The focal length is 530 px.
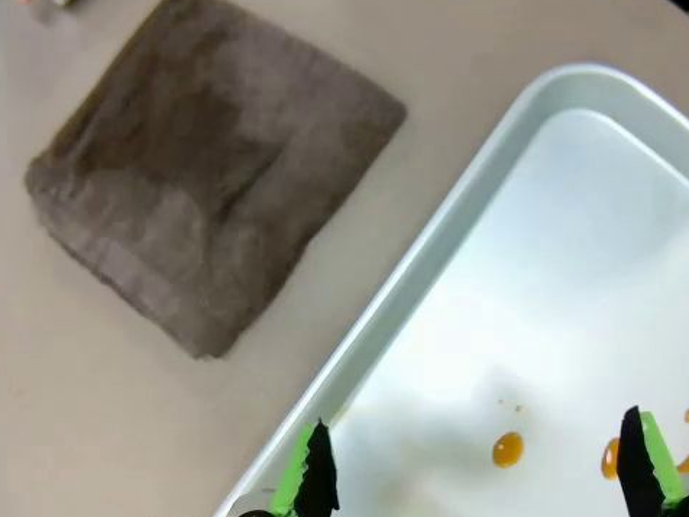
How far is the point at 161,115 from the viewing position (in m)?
0.268

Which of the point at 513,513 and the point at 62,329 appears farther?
the point at 62,329

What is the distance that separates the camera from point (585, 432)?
22.8 cm

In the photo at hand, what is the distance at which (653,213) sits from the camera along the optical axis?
0.808 feet

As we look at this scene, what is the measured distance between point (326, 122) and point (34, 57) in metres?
0.213

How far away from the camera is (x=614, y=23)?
270 mm

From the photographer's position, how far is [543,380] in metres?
0.235

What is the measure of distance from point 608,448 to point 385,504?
0.113 meters

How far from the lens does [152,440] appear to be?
242 millimetres

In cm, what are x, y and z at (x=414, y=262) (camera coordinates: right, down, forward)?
(3.0, 0.2, 22.6)

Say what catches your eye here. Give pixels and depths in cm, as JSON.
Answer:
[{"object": "cloth", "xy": [213, 167], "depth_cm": 25.7}]

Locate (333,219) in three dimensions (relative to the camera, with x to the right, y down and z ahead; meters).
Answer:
(-0.005, -0.019, 0.257)

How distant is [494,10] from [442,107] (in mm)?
75

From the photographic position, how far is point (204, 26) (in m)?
0.277

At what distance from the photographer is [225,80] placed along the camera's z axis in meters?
0.268

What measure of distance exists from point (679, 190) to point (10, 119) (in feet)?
1.319
